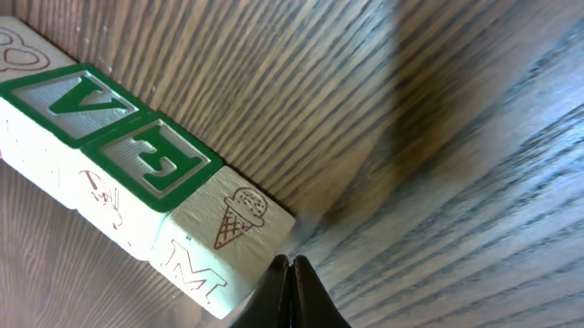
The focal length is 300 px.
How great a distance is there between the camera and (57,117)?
0.085 metres

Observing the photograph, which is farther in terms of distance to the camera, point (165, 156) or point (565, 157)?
point (165, 156)

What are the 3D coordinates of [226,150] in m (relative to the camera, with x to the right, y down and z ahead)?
(-0.021, -0.004, 0.099)

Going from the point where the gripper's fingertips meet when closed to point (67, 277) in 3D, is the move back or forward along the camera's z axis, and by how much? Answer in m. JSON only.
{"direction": "forward", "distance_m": 0.133}

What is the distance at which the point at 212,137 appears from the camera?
0.099 meters

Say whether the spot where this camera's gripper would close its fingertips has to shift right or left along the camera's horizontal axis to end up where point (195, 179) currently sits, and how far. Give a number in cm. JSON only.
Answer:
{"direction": "left", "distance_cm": 2.9}

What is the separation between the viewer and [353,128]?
0.079m

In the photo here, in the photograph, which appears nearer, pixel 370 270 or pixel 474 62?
pixel 474 62

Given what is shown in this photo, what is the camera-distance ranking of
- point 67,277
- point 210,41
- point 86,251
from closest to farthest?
point 210,41 < point 86,251 < point 67,277

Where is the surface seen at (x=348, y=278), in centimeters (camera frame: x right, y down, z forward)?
(2.1, 4.2, 10.8)

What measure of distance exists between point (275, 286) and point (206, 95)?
2.32 inches

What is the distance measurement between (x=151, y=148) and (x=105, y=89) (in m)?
0.029

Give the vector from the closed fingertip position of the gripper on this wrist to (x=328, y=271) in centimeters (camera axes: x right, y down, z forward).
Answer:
(1.5, 0.6, 1.5)

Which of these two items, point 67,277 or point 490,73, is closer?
point 490,73

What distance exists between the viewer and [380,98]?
0.072 meters

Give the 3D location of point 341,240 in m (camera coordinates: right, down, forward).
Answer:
(0.018, 0.026, 0.100)

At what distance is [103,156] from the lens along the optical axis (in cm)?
8.4

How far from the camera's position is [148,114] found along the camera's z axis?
0.101 m

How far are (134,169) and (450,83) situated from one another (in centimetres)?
8.6

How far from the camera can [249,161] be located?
3.85 inches

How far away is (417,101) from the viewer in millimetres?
69

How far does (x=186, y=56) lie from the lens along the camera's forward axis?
0.286 ft

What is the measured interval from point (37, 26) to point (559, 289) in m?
0.183

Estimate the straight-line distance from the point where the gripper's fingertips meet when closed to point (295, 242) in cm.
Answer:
1.5

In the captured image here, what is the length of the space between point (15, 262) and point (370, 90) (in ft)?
1.114

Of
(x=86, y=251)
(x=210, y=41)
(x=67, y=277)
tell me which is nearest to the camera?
(x=210, y=41)
